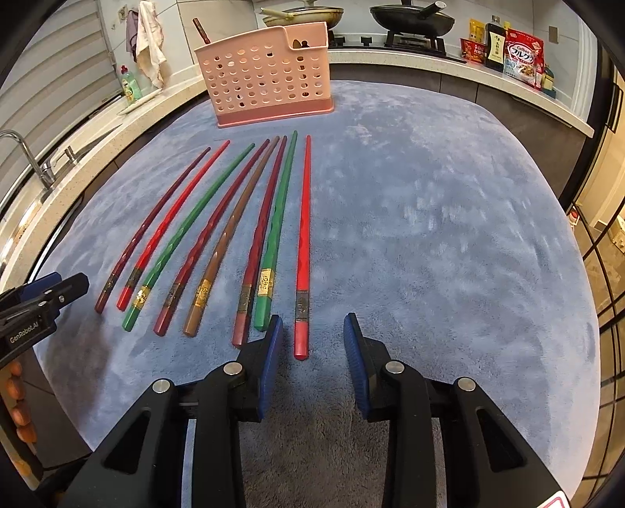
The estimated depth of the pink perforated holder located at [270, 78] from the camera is 26 centimeters.
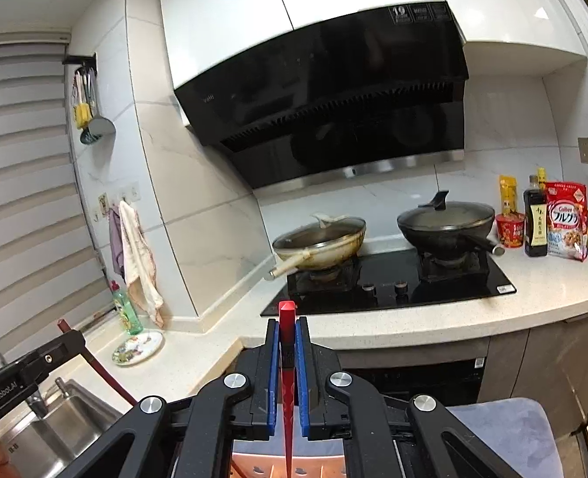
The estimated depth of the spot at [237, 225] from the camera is 108 centimeters.
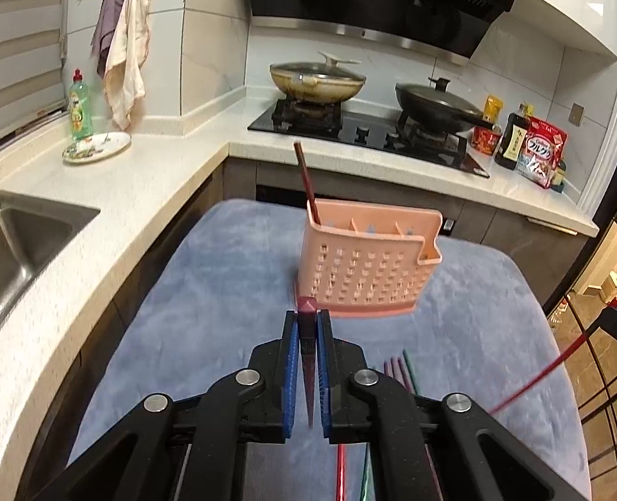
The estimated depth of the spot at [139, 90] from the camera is 61 centimeters.
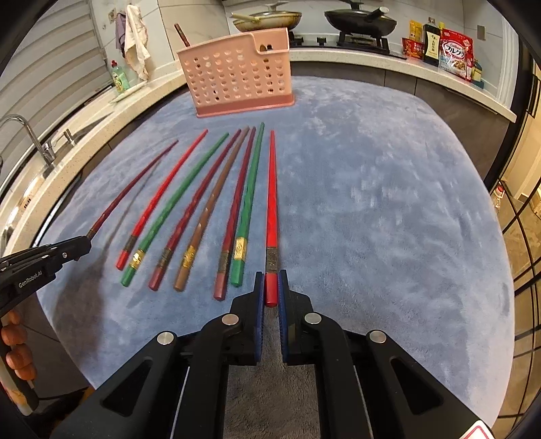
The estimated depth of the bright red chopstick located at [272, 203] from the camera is 19 centimeters.
